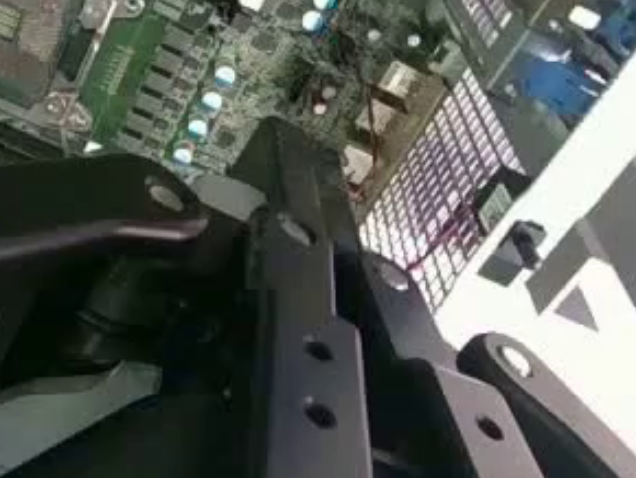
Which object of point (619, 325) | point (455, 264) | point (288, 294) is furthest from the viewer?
point (619, 325)

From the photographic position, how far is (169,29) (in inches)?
13.33

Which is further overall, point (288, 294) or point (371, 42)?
point (371, 42)

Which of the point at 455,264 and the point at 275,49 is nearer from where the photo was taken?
the point at 455,264

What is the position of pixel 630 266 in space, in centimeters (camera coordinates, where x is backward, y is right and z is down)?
(-32.9, 11.3, 1.0)

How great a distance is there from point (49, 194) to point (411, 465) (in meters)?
0.050

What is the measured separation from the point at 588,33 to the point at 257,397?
0.599 feet

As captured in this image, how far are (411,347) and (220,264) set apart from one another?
27mm

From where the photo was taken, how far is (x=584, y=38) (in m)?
0.233

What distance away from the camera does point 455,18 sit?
29.2cm

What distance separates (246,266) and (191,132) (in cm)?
26.1

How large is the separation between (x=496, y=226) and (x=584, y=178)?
0.92 inches

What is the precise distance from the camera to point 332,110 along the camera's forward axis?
14.30 inches

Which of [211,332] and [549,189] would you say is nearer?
[211,332]

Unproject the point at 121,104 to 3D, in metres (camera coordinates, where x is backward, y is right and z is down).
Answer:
(-0.357, -0.083, -0.057)

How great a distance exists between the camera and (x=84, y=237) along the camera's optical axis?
9.5 centimetres

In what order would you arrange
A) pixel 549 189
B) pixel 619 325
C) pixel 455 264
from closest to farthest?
1. pixel 549 189
2. pixel 455 264
3. pixel 619 325

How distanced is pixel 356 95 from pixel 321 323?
0.267 meters

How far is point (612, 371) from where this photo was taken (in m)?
0.477

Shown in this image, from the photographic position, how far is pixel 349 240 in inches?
5.23

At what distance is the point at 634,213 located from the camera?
1.122 feet

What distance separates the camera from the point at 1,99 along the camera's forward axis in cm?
35.1

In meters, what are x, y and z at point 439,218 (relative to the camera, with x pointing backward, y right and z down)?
(-0.282, 0.038, -0.007)
